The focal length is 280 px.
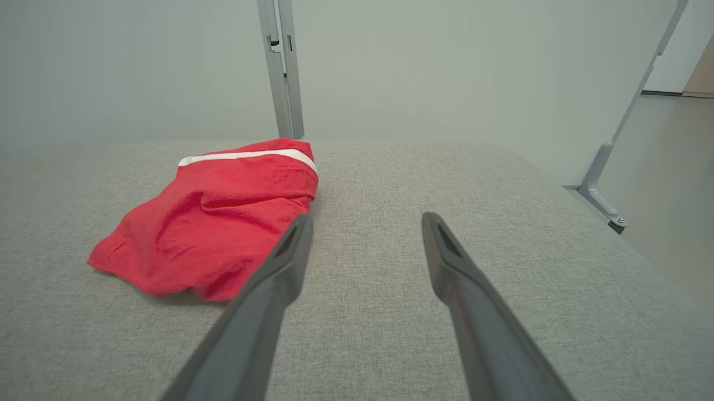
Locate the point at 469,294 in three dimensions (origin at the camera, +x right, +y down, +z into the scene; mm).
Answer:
(30, 25, 71)

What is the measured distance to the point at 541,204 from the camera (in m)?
0.33

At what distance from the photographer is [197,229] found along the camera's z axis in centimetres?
21.5

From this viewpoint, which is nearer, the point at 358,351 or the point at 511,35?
the point at 358,351

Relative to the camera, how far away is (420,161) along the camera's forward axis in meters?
0.41

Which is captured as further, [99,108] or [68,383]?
[99,108]

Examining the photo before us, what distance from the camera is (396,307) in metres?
0.20

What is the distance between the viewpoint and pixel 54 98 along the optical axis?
707 millimetres

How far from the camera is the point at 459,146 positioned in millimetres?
472

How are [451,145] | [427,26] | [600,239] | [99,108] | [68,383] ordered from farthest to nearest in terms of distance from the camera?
[99,108], [427,26], [451,145], [600,239], [68,383]

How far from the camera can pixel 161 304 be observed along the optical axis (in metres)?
0.20

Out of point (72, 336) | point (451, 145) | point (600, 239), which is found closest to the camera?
point (72, 336)

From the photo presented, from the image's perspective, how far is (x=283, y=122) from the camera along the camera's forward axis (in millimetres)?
783

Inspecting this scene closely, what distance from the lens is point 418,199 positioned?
1.043 ft

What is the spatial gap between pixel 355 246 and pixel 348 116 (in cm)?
60.8

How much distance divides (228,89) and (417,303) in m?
0.74

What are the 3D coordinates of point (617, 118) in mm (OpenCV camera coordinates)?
(802, -247, 806)

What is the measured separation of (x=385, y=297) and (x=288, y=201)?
113 millimetres

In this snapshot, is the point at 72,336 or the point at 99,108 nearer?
the point at 72,336

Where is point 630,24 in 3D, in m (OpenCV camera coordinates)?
(0.708, -0.452, 0.661)

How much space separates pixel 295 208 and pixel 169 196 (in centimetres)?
10.9

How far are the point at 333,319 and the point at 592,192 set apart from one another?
1.09 meters

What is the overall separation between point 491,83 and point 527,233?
0.62 meters
